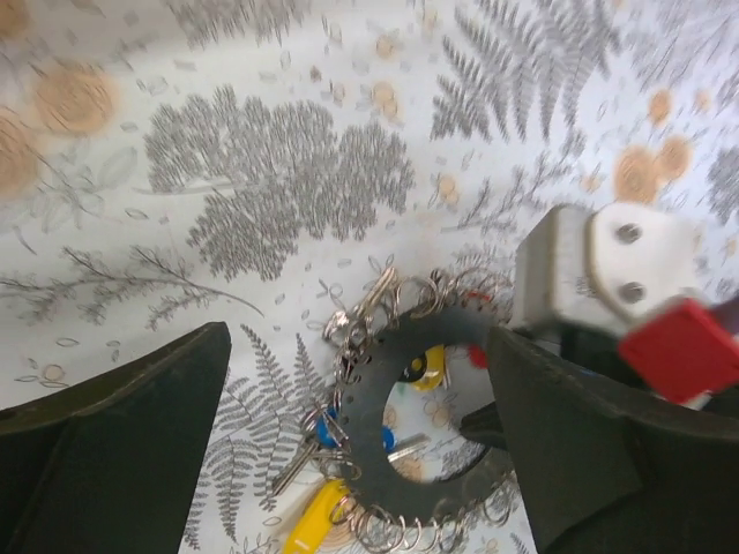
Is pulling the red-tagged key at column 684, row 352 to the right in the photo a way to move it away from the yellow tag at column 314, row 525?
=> yes
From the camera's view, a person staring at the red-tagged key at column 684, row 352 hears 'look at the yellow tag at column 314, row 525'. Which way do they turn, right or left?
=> left
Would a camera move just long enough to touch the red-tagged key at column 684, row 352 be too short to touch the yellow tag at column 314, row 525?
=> yes
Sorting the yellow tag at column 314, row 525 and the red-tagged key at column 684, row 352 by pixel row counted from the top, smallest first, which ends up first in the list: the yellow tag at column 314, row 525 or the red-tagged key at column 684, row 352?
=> the red-tagged key
